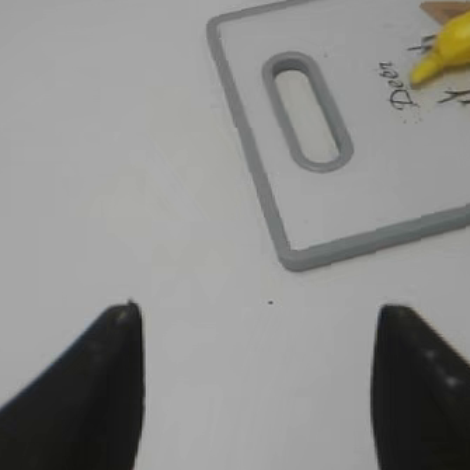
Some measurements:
Question: Does the cutting board at (399, 166) appear on the right-hand side relative to the gripper? Answer yes or no.
Answer: Yes.

Question: how far do I still have to push forward to be even with the cutting board at (399, 166)
Use millimetres.
Answer: Approximately 300 millimeters.

